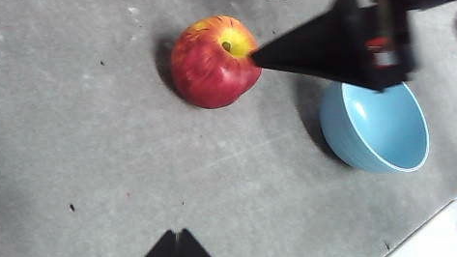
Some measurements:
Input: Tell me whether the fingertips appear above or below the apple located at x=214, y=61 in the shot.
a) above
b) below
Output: b
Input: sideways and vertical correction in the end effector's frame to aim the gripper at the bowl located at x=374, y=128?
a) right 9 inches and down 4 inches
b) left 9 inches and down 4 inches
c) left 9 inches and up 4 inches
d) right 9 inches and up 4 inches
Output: a
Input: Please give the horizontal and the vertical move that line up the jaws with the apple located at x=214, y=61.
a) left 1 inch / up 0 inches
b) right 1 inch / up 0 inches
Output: b
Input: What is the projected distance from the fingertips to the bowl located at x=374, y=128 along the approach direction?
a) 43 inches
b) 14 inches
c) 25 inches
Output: b
